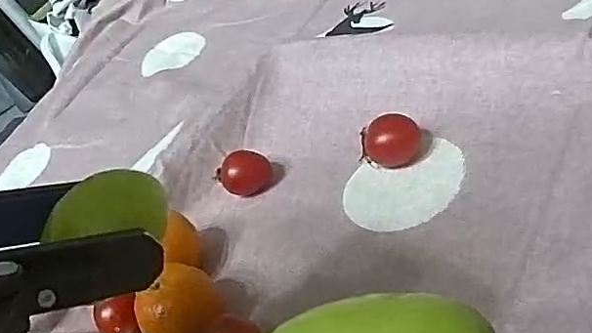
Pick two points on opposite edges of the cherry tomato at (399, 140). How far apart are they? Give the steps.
Real size ≈ 3.4 cm
Edge pixels: (361, 140), (423, 140)
Apparent size = 423 − 361 = 62 px
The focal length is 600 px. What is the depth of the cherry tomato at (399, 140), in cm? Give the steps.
Depth = focal length × real size / apparent size = 600 × 3.4 / 62 = 32.9 cm
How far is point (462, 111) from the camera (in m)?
0.342
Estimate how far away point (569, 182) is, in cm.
25.9
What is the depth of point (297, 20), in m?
0.519
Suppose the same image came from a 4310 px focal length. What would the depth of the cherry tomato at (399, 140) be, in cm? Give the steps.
Depth = focal length × real size / apparent size = 4310 × 3.4 / 62 = 236.4 cm
